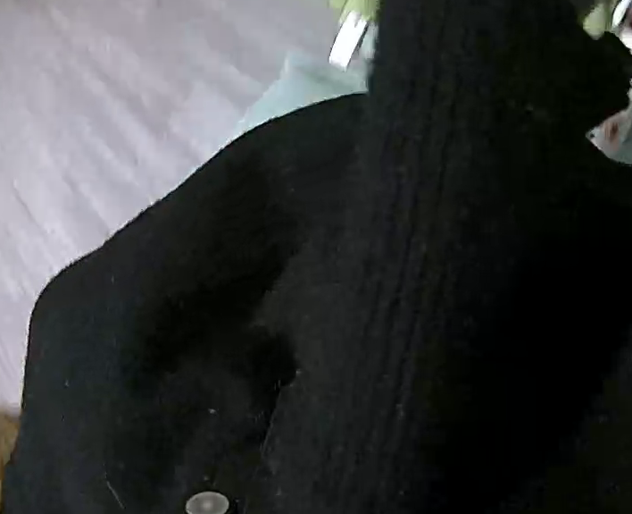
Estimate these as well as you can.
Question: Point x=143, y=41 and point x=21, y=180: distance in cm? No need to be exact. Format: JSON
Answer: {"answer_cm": 68}

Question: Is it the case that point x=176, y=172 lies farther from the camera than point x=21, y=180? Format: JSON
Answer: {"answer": false}

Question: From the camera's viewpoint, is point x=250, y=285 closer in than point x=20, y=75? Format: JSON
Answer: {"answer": true}

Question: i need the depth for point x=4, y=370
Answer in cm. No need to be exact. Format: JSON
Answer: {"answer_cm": 171}

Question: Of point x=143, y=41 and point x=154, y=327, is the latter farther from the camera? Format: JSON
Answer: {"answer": false}

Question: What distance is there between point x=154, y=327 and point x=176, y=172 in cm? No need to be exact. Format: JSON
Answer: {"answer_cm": 118}

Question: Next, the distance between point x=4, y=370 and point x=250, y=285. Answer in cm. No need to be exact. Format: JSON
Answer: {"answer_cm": 198}

